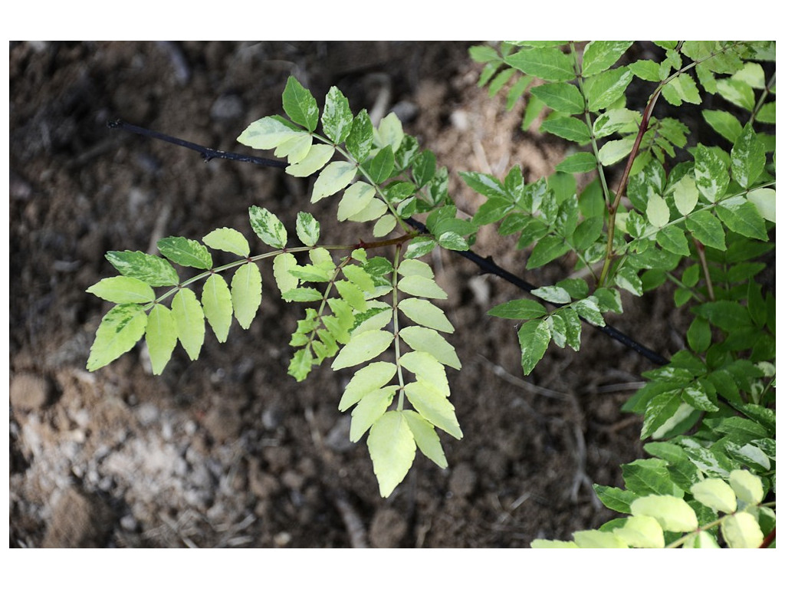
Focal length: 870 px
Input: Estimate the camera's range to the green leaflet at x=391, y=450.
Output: Approx. 41.6 centimeters.
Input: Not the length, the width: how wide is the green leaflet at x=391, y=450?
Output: Approx. 2.3 centimeters.
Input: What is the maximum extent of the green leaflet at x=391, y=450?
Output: Approx. 4.1 centimeters.
